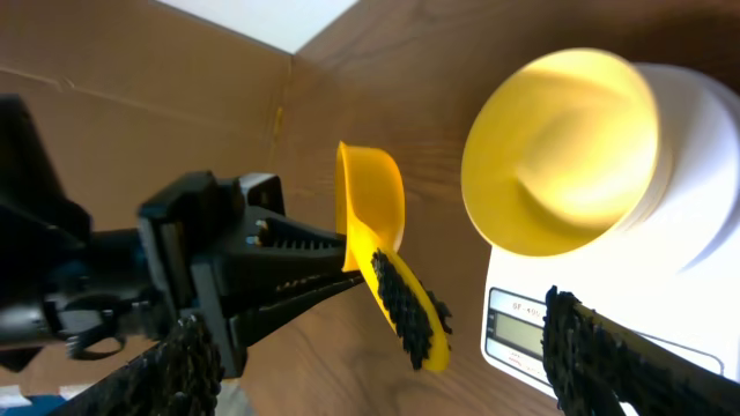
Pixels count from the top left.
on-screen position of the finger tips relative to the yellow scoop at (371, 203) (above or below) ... Below
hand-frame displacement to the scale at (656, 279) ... Right by 15.5 cm, down by 4.7 cm and forward by 9.5 cm
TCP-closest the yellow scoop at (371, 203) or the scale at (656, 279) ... The yellow scoop
